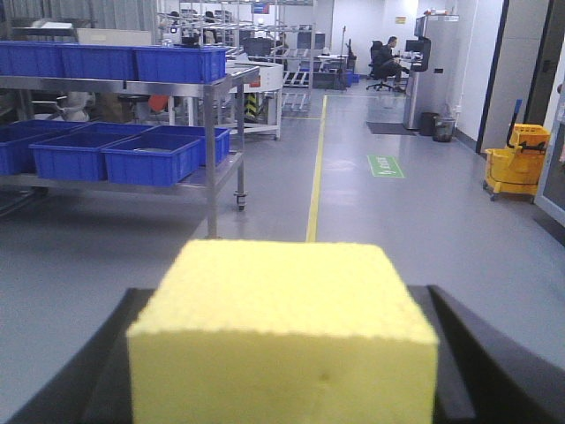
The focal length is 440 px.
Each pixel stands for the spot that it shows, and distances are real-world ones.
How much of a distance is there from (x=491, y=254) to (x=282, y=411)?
250.0cm

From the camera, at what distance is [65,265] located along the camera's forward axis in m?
2.101

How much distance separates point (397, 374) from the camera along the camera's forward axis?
0.072 metres

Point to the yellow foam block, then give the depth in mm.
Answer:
(282, 327), 70 mm

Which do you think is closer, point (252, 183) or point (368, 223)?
point (368, 223)

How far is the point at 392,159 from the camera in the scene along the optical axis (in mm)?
3994

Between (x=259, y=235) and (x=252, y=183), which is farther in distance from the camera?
(x=252, y=183)

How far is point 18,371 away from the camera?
144.3cm

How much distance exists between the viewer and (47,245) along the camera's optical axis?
7.539 feet

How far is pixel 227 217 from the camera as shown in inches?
105.15

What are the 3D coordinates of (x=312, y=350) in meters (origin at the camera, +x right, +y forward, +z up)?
(0.005, 0.070, -0.024)

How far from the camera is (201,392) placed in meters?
0.071

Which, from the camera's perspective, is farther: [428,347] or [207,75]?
[207,75]

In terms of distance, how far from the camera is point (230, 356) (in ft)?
0.228

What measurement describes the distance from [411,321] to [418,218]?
2.787 metres

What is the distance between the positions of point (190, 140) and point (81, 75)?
2.113 feet

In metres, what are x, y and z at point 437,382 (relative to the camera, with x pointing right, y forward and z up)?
(0.030, 0.085, -0.036)

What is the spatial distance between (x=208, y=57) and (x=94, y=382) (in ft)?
6.601
